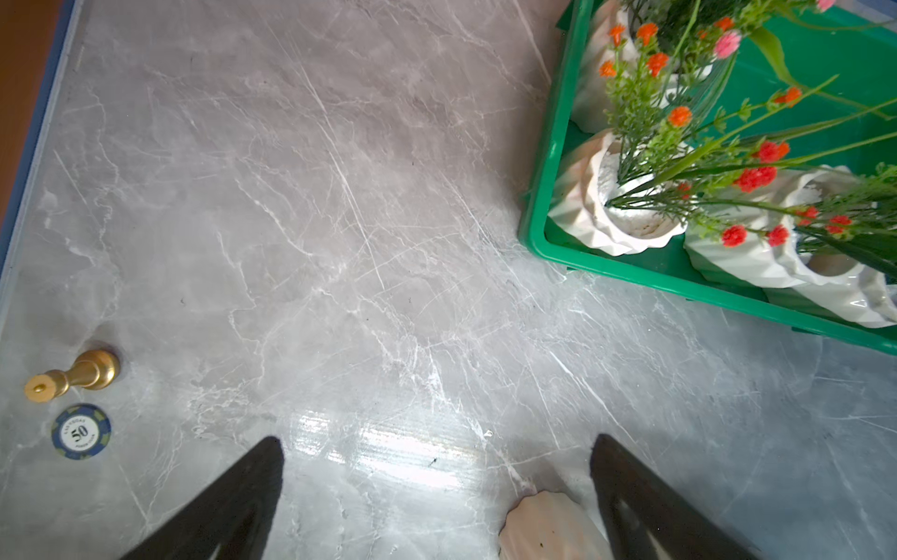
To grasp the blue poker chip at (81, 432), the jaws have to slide left.
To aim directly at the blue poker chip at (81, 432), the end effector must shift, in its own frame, down.
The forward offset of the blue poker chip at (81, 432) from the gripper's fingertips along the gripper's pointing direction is 105 millimetres.
